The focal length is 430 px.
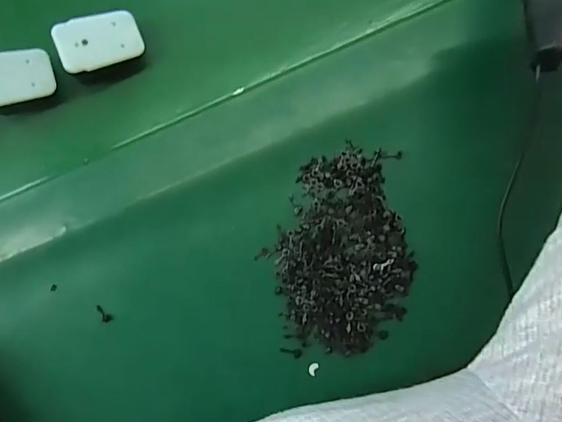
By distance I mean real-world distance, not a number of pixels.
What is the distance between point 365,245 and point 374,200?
38 millimetres

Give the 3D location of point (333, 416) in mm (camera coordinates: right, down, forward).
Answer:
(28, 116, 245)

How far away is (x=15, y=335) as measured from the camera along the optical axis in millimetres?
339

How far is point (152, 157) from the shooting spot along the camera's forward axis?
37.7 centimetres

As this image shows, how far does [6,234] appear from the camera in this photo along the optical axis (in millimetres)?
353

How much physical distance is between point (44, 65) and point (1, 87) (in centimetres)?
4.0

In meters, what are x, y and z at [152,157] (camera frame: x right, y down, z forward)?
(-0.118, -0.048, 0.377)

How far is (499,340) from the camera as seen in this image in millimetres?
247

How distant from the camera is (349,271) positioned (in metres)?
0.371

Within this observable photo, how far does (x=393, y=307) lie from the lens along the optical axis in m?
0.375

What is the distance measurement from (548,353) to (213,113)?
0.926 feet

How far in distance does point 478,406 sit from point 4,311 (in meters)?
0.359

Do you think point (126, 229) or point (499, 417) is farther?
point (126, 229)

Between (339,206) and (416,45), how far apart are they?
151 mm

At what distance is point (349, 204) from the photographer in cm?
37.9

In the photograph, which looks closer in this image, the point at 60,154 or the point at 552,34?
the point at 552,34

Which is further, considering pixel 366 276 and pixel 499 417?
pixel 366 276

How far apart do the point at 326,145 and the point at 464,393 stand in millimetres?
218

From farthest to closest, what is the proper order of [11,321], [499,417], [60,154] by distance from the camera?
[60,154]
[11,321]
[499,417]

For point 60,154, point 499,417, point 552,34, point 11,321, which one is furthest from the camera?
point 60,154

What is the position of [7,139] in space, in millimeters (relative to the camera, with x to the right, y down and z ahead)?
(-256, -67, 368)

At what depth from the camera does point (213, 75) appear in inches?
28.47

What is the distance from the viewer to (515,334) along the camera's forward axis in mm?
240
